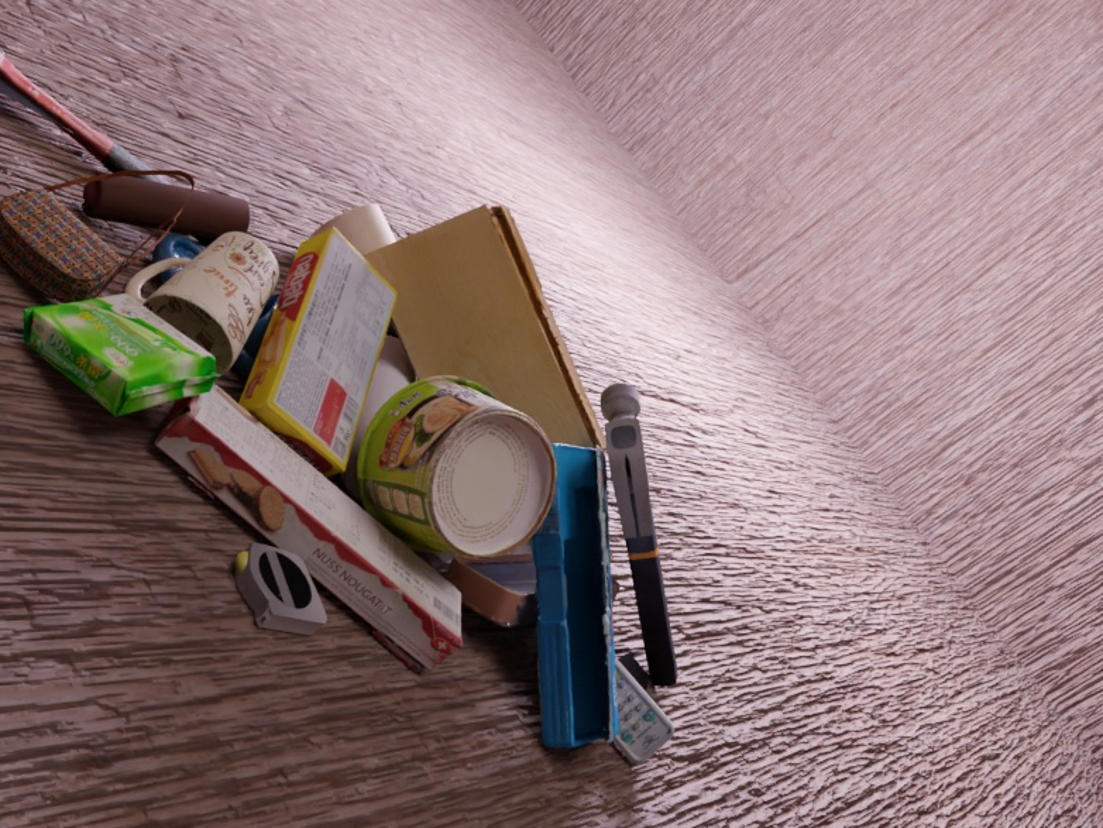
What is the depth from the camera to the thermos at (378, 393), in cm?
116.4
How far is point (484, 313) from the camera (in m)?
1.117
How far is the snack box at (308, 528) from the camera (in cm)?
96.8
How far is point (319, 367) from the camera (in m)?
1.037
